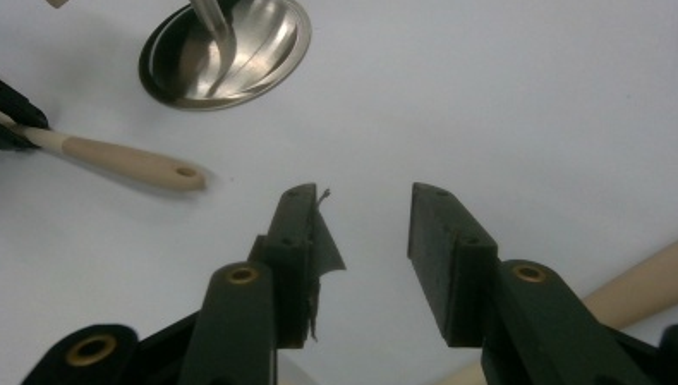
**Report the point-to-point distance between the surface at [143, 184] and the surface at [78, 286].
1. 13 mm 2. 23 mm 3. 74 mm 4. 41 mm**
3

**Estimate how far from the lens the surface at [441, 341] is.
1. 285 mm 2. 187 mm 3. 435 mm**
2

**Which is the more faraway one, the surface at [143, 184] or the surface at [64, 64]?
1. the surface at [64, 64] 2. the surface at [143, 184]**
1

